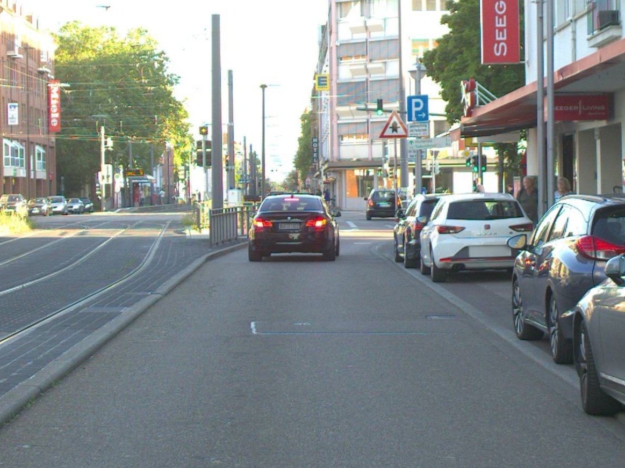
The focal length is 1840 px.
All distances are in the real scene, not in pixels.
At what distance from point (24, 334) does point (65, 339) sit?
107 cm

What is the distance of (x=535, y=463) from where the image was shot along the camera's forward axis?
34.4 feet

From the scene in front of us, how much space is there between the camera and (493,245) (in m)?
29.4

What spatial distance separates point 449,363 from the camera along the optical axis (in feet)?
54.8

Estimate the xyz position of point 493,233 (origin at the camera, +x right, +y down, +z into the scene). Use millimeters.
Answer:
(2889, -11, 29490)

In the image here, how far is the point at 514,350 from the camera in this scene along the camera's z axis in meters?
18.2

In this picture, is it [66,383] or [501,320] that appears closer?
[66,383]

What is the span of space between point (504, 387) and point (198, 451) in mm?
4313

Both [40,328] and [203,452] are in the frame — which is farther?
[40,328]

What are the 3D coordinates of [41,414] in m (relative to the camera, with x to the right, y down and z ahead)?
(-1.87, 1.23, 12.71)

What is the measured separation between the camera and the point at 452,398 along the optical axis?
13890 millimetres

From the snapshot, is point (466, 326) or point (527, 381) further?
point (466, 326)

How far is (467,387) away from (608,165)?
2751cm

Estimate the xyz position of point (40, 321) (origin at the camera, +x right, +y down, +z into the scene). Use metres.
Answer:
(-3.07, 0.98, 20.77)

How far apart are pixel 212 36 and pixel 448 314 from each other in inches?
1212

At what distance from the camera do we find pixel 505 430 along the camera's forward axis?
11989mm

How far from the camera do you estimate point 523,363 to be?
16721mm

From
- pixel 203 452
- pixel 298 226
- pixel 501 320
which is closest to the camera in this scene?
pixel 203 452

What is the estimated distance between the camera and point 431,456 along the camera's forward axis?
10.7 meters

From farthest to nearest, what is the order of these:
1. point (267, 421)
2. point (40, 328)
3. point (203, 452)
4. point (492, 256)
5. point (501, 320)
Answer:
point (492, 256)
point (501, 320)
point (40, 328)
point (267, 421)
point (203, 452)

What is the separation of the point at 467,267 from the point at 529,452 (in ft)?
61.4

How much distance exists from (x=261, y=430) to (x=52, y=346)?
6081 mm

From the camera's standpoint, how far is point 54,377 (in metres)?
14.6
